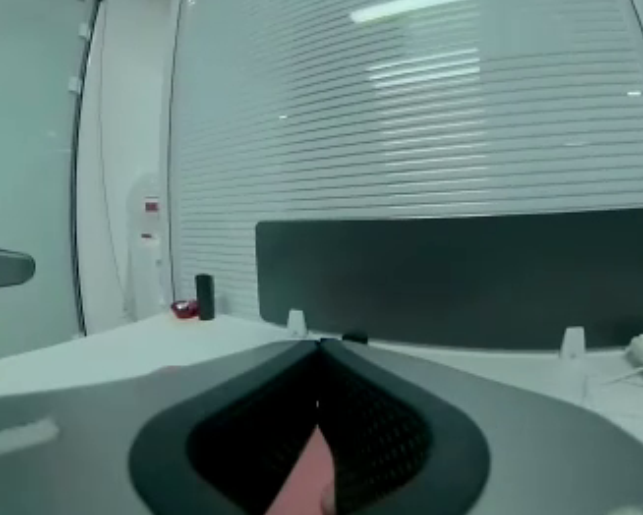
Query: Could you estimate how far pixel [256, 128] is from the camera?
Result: 0.675 meters.
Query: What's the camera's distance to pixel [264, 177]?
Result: 0.685 meters.
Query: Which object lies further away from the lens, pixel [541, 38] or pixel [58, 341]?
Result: Pixel [58, 341].
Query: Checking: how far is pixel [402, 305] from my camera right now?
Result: 0.551 meters.
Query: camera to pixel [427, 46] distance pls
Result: 0.470 meters.
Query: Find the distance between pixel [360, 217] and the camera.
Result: 0.592 meters.
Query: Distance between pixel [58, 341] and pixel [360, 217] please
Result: 1.727 meters.
